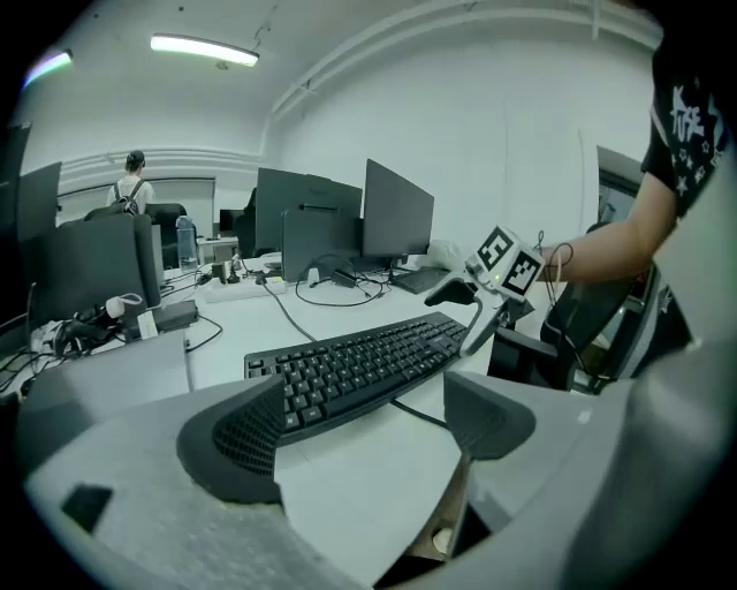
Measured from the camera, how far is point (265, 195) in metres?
0.577

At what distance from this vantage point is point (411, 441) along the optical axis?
6.12 inches

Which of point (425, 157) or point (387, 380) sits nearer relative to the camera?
point (387, 380)

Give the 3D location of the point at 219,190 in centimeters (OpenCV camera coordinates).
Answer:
(-246.5, -166.8, 207.4)

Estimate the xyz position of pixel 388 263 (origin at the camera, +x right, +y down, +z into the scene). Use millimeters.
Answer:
(103, -158, 937)

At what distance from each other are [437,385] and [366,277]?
0.570 meters

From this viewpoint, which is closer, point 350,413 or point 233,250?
point 350,413

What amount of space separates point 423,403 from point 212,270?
60.7cm

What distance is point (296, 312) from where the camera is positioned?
40.7cm

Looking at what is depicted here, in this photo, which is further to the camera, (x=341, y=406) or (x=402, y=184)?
(x=402, y=184)

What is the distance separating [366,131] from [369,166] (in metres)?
1.509

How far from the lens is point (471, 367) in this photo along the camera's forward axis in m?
0.279

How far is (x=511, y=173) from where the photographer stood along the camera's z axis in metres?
0.825

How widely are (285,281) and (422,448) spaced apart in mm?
564

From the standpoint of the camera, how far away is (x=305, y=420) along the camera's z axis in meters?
0.148

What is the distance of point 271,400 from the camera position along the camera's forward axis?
65 millimetres

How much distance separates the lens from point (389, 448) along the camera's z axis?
147mm

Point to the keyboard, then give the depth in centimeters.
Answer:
(356, 363), 23.9 centimeters
